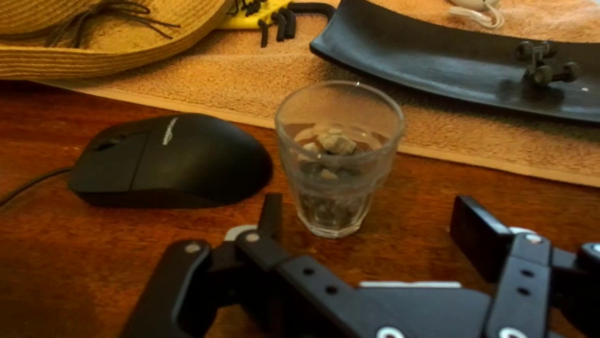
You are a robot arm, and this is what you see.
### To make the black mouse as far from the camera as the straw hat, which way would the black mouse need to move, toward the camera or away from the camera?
Away from the camera

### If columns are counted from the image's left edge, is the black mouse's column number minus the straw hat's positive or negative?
Positive

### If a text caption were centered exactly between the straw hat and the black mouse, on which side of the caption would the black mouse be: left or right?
Right

